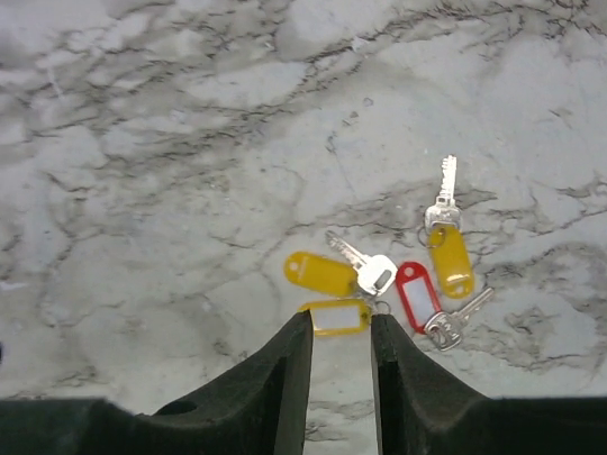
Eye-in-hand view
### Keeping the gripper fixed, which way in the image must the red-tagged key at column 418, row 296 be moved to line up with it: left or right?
left

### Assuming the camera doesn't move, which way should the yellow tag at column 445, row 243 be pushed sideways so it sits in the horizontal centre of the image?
left

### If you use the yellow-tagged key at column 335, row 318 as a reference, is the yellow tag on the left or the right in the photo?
right

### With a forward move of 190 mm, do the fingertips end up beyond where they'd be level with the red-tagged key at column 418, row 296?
yes

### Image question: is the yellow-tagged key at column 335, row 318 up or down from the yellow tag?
down

